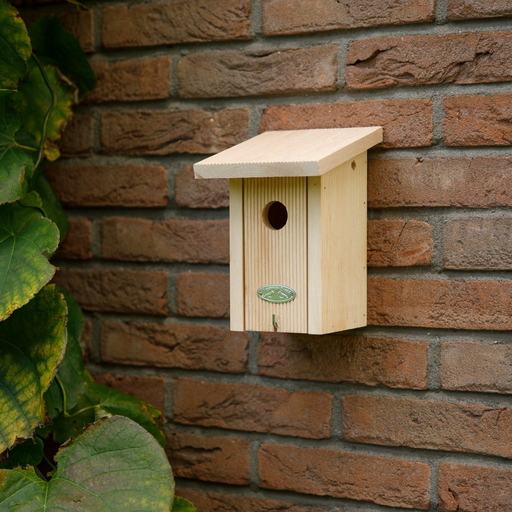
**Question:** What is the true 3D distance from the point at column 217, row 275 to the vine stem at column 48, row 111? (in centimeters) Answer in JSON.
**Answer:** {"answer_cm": 30.5}

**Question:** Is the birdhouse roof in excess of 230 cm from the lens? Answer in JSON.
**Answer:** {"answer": false}

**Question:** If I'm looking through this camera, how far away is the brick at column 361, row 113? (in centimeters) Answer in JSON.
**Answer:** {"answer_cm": 117.0}

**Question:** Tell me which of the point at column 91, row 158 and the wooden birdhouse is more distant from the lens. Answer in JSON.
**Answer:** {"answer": "point at column 91, row 158"}

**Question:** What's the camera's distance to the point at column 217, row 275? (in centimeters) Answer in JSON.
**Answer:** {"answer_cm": 124.9}

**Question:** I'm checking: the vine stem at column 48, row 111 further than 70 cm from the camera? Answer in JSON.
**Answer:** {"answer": true}

